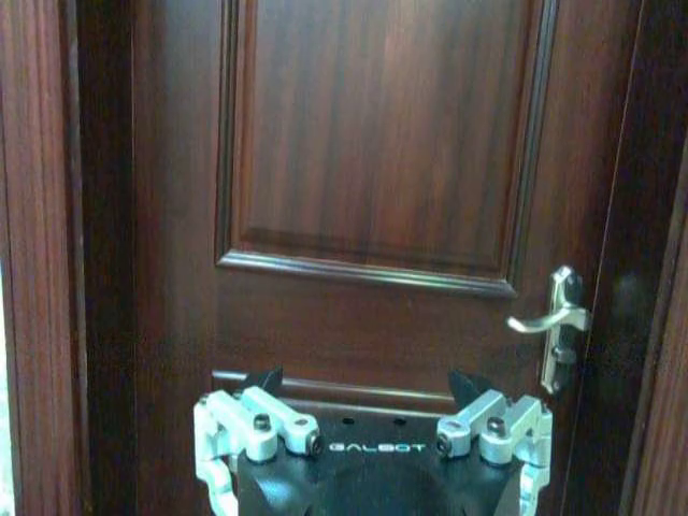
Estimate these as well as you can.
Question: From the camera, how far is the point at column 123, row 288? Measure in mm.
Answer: The camera sees the point at column 123, row 288 at a depth of 473 millimetres.

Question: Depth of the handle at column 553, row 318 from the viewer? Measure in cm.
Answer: Along the camera's viewing axis, the handle at column 553, row 318 is 46.9 centimetres out.

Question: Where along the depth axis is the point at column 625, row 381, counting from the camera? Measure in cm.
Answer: The range from the camera to the point at column 625, row 381 is 44.9 centimetres.

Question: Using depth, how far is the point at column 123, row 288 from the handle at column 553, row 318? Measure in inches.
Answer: The straight-line distance between the point at column 123, row 288 and the handle at column 553, row 318 is 22.9 inches.

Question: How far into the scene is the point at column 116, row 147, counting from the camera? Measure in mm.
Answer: The point at column 116, row 147 is at a depth of 446 millimetres.

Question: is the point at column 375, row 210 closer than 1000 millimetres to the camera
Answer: yes

